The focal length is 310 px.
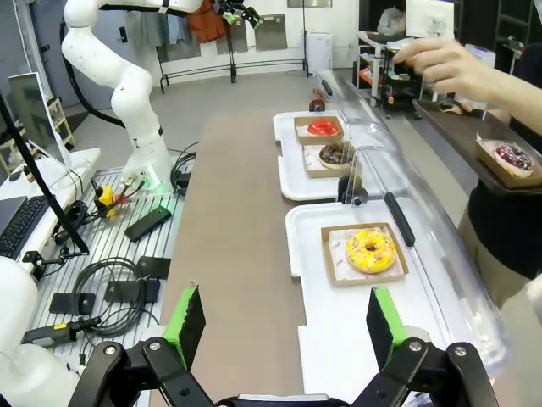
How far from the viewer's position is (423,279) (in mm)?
317

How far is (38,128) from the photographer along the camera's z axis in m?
0.84

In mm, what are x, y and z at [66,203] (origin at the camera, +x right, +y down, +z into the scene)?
(-732, -27, 921)

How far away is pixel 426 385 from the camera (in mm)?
85

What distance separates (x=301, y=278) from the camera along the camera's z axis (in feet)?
1.73

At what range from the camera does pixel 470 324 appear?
26.9cm

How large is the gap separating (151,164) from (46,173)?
57.4cm

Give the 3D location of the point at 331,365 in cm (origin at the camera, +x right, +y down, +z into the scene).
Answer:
(8.9, 23.2, 41.8)

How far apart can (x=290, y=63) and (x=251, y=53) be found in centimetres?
57.7

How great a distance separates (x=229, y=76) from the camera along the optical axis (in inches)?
165.29

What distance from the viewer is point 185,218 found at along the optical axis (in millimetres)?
696

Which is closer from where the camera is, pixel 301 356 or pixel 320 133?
pixel 301 356

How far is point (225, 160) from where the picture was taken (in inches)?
33.95

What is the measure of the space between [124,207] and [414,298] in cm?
91.1

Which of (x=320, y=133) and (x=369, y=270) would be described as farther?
(x=320, y=133)

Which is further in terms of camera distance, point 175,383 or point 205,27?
point 205,27

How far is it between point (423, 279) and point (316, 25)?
14.436 feet

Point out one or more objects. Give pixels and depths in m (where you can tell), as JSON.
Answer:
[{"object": "keyboard", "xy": [21, 225], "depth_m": 0.829}, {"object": "metal grate", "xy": [94, 246]}]
